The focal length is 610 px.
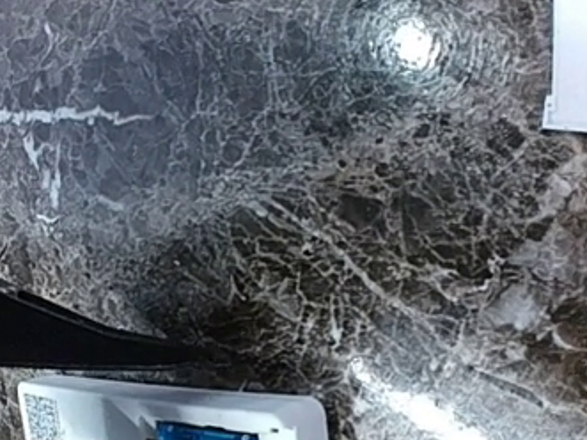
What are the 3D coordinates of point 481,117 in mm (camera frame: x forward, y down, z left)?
(137, -24, -44)

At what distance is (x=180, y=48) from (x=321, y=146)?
0.07 meters

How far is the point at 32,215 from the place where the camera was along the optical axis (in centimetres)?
26.0

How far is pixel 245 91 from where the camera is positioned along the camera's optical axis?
18.1 centimetres

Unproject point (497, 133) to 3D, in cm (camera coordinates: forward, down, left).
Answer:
(13.5, -2.0, -4.8)

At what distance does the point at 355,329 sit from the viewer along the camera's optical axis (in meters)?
0.16

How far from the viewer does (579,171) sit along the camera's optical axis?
0.12 metres

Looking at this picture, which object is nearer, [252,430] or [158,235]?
[252,430]

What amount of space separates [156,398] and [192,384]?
1.9cm

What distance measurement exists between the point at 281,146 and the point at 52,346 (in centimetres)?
8.4

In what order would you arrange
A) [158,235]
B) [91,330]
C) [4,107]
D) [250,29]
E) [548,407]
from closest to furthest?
[548,407]
[91,330]
[250,29]
[158,235]
[4,107]

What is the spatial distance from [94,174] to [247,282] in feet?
0.28

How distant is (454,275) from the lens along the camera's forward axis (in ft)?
0.47

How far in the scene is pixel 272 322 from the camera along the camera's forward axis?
0.581 feet

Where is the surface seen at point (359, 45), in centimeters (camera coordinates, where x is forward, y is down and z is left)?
(15.6, -4.6, -1.8)

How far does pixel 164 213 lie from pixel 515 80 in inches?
4.86

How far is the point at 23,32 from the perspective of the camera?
26.3 cm

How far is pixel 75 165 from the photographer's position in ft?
0.78

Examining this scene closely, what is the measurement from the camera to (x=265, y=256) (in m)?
0.18

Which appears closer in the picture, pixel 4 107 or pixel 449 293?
pixel 449 293

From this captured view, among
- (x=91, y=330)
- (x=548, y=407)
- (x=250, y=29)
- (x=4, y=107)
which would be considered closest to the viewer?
(x=548, y=407)

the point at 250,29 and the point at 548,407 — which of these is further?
the point at 250,29

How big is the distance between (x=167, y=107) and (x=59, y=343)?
92mm
